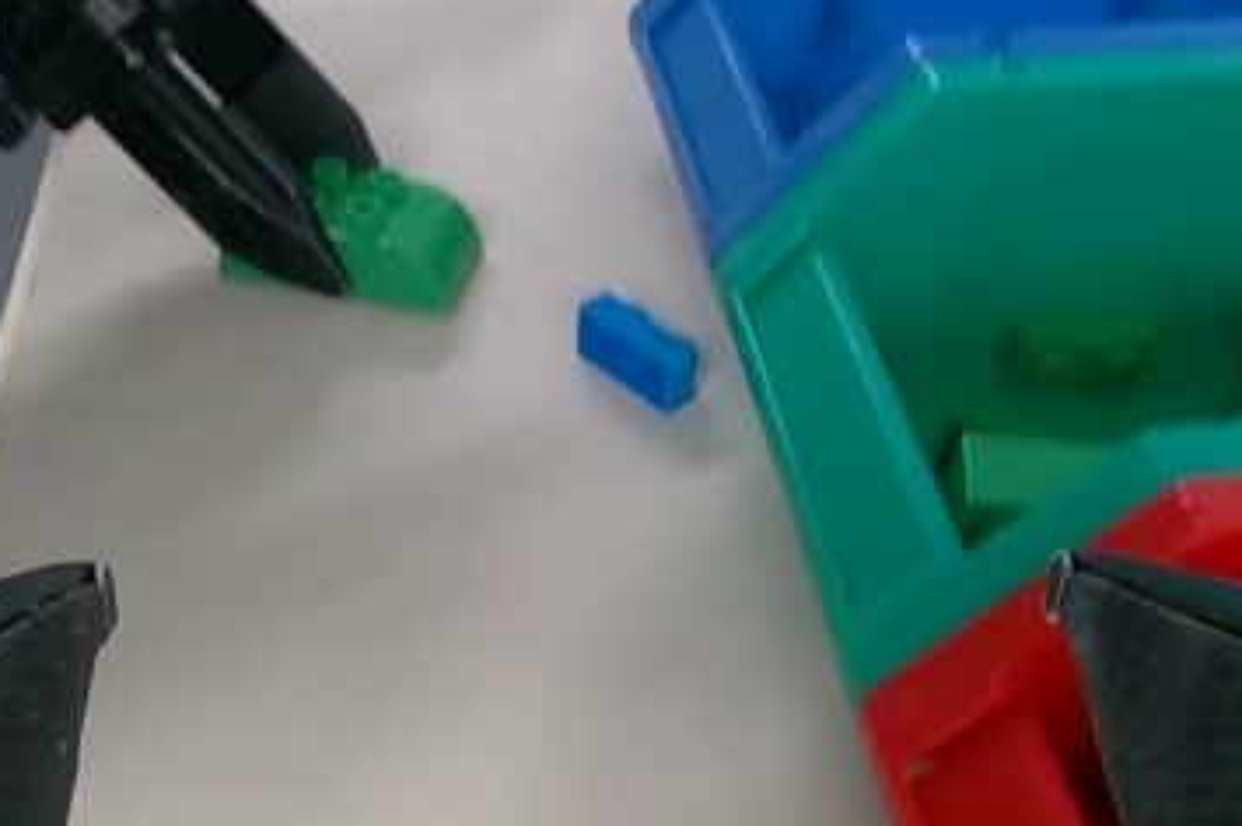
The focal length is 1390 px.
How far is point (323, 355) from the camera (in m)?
0.339
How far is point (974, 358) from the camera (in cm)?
32.4
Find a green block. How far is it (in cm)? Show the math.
Position in the image: (369, 236)
Edges: (326, 229), (482, 252)
Apparent size = sqrt((482 - 326)^2 + (252 - 229)^2) = 158 px
Real size ≈ 4.0 cm
Depth = focal length * real size / apparent size = 1390 * 4.0 / 158 = 35.2 cm
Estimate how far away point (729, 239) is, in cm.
31.1
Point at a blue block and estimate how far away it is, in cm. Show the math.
Position in the image: (638, 348)
Edges: (578, 314), (699, 392)
Apparent size = sqrt((699 - 578)^2 + (392 - 314)^2) = 144 px
Real size ≈ 3.4 cm
Depth = focal length * real size / apparent size = 1390 * 3.4 / 144 = 32.8 cm
